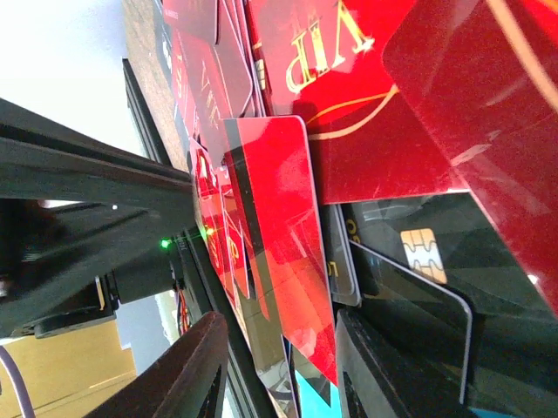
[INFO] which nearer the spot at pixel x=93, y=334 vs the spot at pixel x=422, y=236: the spot at pixel x=422, y=236
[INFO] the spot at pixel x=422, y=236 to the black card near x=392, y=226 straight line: 0.3 inches
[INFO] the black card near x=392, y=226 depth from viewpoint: 2.8 inches
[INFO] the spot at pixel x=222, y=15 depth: 4.3 inches
